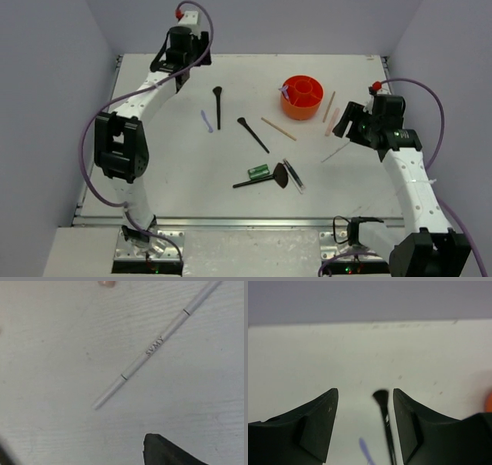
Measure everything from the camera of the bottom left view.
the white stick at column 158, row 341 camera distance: 29.9 centimetres.
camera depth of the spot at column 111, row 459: 31.9 centimetres.
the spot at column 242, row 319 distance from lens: 29.2 centimetres.
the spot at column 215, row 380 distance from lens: 29.9 centimetres.
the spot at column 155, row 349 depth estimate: 30.4 centimetres.
